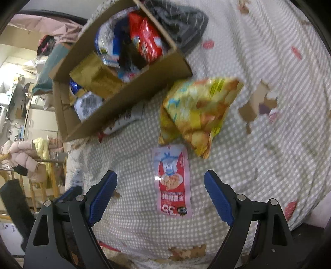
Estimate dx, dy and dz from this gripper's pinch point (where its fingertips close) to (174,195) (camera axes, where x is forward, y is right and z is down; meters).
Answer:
(0.039, 0.019, 0.045)

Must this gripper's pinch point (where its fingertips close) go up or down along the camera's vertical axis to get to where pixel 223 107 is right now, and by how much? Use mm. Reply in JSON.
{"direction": "up", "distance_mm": 65}

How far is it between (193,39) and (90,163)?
33.6cm

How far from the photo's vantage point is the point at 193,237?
13.2cm

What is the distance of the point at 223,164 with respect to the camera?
138mm

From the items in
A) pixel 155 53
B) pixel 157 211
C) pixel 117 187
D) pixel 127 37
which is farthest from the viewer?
pixel 117 187

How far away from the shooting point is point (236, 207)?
0.199 feet

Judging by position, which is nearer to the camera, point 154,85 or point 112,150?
point 154,85

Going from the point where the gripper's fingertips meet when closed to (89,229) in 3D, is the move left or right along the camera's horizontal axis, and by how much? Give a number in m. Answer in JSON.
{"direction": "left", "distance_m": 0.038}

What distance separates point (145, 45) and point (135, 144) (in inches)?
5.92

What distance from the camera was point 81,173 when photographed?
31.9 cm

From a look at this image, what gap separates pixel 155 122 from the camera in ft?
0.621

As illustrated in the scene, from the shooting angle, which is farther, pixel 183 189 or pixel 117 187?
pixel 117 187

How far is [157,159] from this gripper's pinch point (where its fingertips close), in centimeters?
6.1

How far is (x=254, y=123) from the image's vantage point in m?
0.118

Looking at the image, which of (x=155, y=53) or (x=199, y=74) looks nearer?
(x=155, y=53)

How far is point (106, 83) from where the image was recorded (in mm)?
152

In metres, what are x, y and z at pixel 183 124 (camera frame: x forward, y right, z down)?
(0.122, 0.023, -0.013)

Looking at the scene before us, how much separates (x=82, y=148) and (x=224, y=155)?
30.3cm

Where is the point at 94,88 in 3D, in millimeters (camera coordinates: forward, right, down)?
(150, -91, -67)

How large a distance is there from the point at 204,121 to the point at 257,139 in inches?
2.86

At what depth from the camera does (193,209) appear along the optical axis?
5.85 inches

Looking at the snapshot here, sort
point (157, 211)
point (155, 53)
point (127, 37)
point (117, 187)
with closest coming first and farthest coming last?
1. point (155, 53)
2. point (127, 37)
3. point (157, 211)
4. point (117, 187)

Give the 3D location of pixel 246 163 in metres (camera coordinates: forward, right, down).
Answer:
(0.121, 0.098, 0.030)

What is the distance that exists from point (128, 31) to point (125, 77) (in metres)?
0.074

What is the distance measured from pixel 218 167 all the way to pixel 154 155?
0.318 feet

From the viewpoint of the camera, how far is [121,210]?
219 millimetres
